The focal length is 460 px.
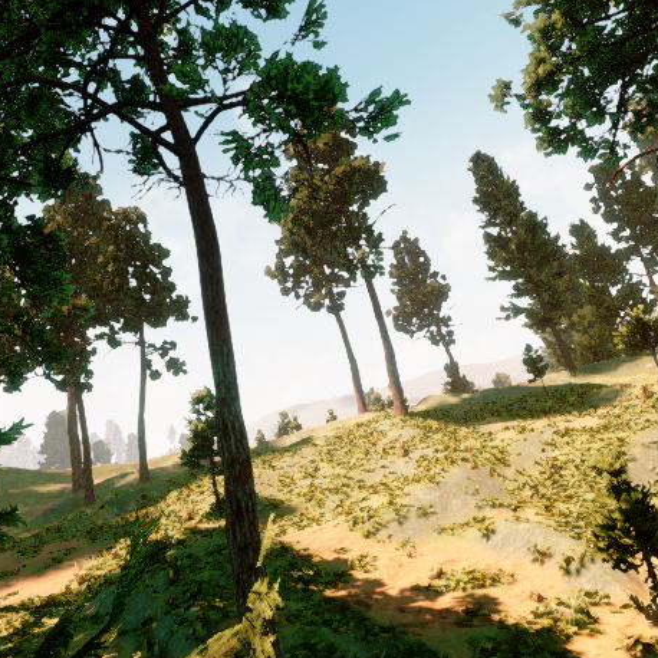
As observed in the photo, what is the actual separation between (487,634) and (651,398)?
19.9m

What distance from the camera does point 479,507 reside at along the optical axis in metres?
18.7

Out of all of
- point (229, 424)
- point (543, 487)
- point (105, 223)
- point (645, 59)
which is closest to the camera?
point (229, 424)

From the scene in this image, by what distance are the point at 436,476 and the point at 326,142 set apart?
29509 mm

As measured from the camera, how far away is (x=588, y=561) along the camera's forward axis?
13162 mm

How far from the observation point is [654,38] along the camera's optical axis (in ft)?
49.9

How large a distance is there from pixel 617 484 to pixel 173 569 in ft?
42.4

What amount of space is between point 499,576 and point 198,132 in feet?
46.2

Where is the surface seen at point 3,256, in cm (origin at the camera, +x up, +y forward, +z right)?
(284, 1669, -1274)

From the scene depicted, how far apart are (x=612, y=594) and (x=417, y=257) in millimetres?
49769

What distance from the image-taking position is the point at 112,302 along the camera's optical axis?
130ft

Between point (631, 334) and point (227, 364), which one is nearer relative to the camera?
point (227, 364)

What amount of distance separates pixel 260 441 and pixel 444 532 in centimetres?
5724

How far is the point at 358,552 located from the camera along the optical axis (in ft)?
55.8

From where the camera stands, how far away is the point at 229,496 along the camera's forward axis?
8360 mm

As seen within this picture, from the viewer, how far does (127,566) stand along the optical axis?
193 centimetres

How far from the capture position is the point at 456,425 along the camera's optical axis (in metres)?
32.0

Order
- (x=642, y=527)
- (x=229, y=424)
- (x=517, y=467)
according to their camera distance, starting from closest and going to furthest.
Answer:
(x=229, y=424) → (x=642, y=527) → (x=517, y=467)

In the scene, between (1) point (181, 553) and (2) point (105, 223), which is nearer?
(1) point (181, 553)

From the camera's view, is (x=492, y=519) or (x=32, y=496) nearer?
(x=492, y=519)

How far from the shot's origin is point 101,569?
782 inches

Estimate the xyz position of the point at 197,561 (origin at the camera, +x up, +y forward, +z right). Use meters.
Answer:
(-7.77, 15.83, -4.54)

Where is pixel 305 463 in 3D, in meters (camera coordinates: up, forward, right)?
(-8.37, 29.77, -1.69)
